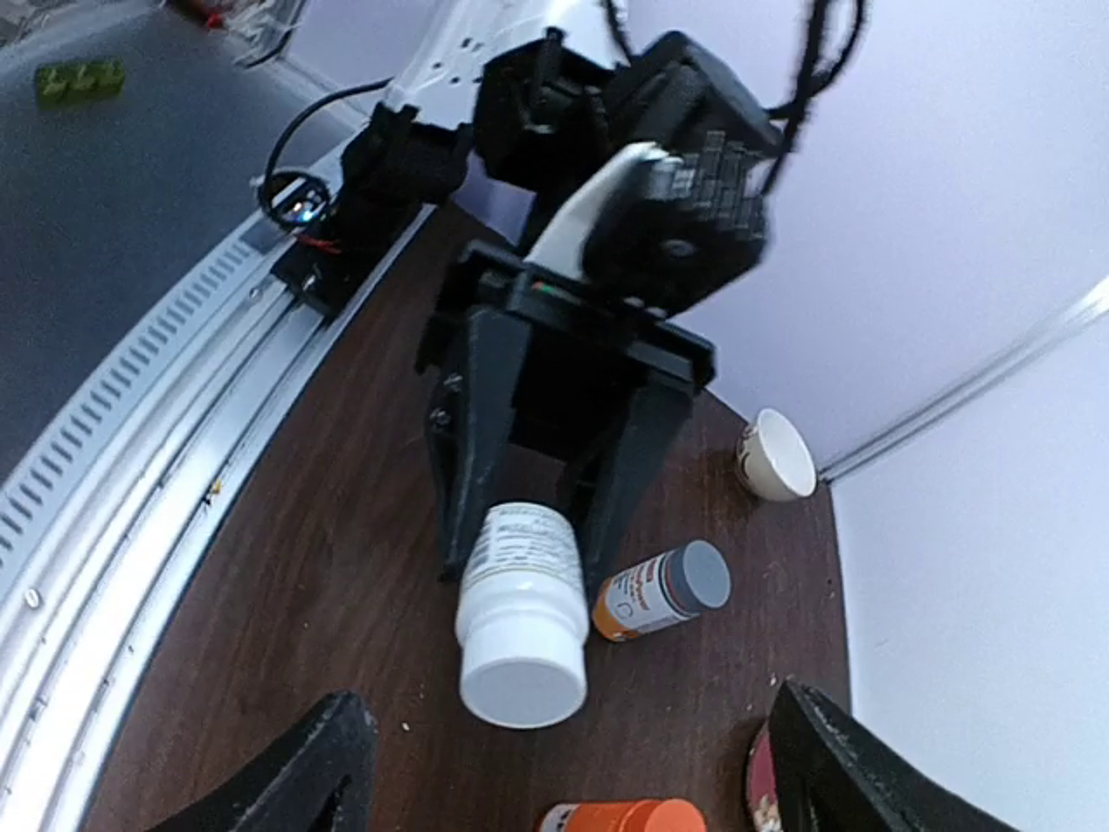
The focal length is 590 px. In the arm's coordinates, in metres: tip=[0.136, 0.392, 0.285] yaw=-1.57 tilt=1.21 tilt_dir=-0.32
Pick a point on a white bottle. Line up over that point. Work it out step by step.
White bottle: at (522, 624)
Spot straight below the gripper: (254, 754)
Error right in the picture ≈ 0.005 m
Error up in the picture ≈ 0.026 m
Picture right, in the arm's axes = (cos(yaw), sin(yaw)) = (cos(-1.57), sin(-1.57)) = (0.001, -1.000)
Picture up, in the arm's axes = (-sin(yaw), cos(yaw)) = (1.000, 0.001)
Move = error right × picture right + error up × picture up = 0.005 × (0.001, -1.000) + 0.026 × (1.000, 0.001) = (0.026, -0.005) m
Target = tip + move = (0.136, 0.392) + (0.026, -0.005) = (0.162, 0.387) m
Length of the move = √(0.026² + (-0.005)²) = 0.026 m
Lined up to begin with (within 0.02 m)? 0.026 ≥ 0.02, so no
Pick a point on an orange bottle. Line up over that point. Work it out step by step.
Orange bottle: at (667, 810)
Spot straight below the gripper: (254, 754)
Error right in the picture ≈ 0.202 m
Error up in the picture ≈ -0.017 m
Picture right, in the arm's axes = (cos(yaw), sin(yaw)) = (cos(-1.57), sin(-1.57)) = (0.001, -1.000)
Picture up, in the arm's axes = (-sin(yaw), cos(yaw)) = (1.000, 0.001)
Move = error right × picture right + error up × picture up = 0.202 × (0.001, -1.000) + (-0.017) × (1.000, 0.001) = (-0.017, -0.202) m
Target = tip + move = (0.136, 0.392) + (-0.017, -0.202) = (0.119, 0.190) m
Length of the move = √((-0.017)² + (-0.202)²) = 0.203 m
Lined up to begin with (within 0.02 m)? 0.203 ≥ 0.02, so no
